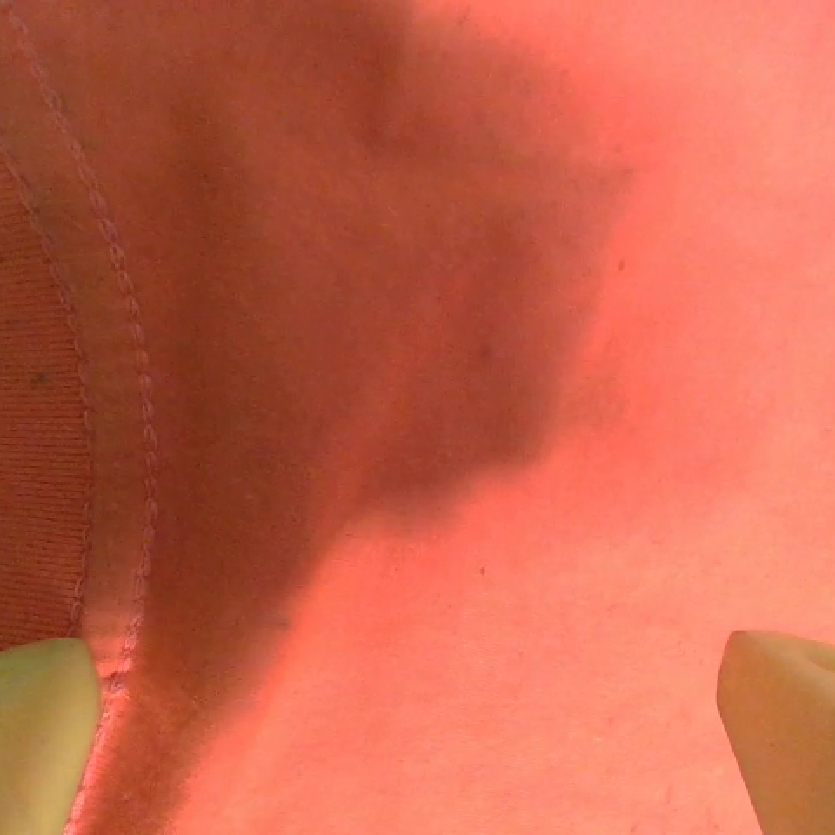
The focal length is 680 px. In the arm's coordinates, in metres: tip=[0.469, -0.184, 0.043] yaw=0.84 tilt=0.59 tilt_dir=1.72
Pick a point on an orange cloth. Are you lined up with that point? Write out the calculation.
Orange cloth: at (420, 366)
Going straight down, the gripper lands at: (352, 621)
Gap right in the picture ≈ 0.012 m
Gap up in the picture ≈ 0.043 m
Picture right, in the arm's axes = (cos(yaw), sin(yaw)) = (cos(0.84), sin(0.84)) = (0.667, 0.745)
Picture up, in the arm's axes = (-sin(yaw), cos(yaw)) = (-0.745, 0.667)
Move = gap right × picture right + gap up × picture up = 0.012 × (0.667, 0.745) + 0.043 × (-0.745, 0.667) = (-0.024, 0.038) m
Goal = tip + move = (0.469, -0.184) + (-0.024, 0.038) = (0.445, -0.146) m
Distance to move = √((-0.024)² + 0.038²) = 0.045 m
Lined up (within 0.02 m)? 0.045 ≥ 0.02, so no
